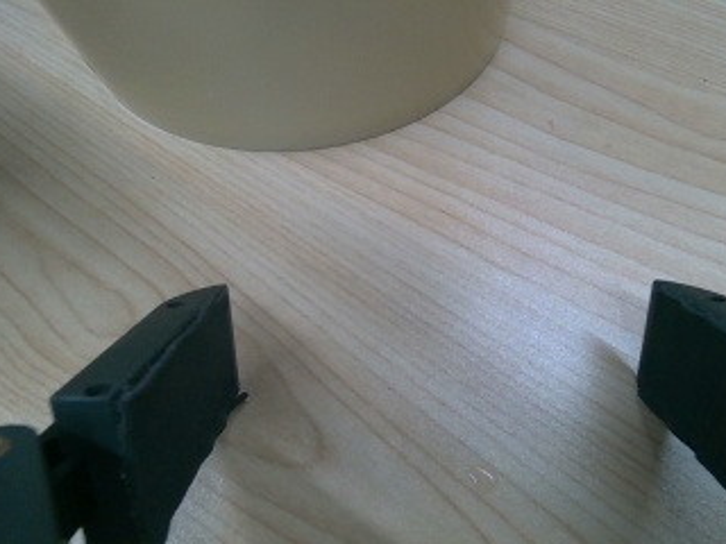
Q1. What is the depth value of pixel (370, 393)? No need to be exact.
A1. 10 cm

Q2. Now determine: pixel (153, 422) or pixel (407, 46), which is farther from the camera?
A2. Pixel (407, 46)

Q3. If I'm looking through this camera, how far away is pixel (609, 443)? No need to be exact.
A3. 9 cm

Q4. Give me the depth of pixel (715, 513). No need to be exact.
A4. 9 cm

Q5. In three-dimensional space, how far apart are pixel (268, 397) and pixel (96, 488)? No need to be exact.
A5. 4 cm

